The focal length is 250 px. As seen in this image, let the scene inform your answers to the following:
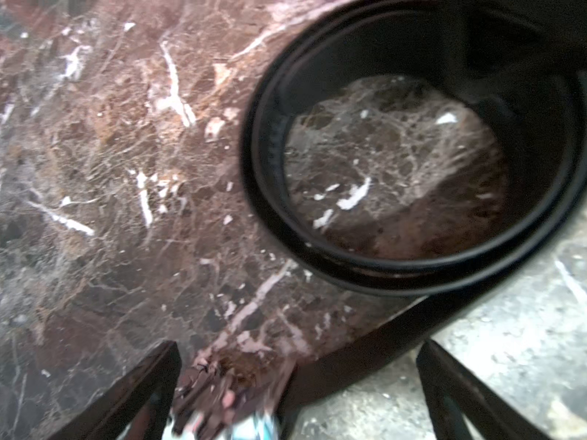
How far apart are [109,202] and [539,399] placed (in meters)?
0.268

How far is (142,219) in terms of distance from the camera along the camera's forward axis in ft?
0.584

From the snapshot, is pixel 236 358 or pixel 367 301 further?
pixel 236 358

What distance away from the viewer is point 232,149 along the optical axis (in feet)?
0.520

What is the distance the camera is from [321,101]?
14.0cm

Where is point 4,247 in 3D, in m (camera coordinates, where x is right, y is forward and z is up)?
(-0.260, 0.228, -0.023)

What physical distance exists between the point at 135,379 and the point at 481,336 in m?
0.136

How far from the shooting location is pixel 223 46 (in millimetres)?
166

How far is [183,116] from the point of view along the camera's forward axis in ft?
0.566

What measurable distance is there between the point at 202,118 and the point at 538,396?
0.220m

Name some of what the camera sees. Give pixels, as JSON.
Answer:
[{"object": "coiled belt", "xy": [407, 272]}]

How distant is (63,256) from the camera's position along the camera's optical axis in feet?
0.662

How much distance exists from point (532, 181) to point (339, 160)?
0.083m

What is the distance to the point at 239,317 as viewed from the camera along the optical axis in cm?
14.9

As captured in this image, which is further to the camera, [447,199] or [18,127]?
[18,127]

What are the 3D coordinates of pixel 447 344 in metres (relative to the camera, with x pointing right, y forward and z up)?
(0.071, 0.115, -0.054)

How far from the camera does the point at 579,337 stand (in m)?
0.100

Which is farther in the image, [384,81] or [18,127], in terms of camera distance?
[18,127]
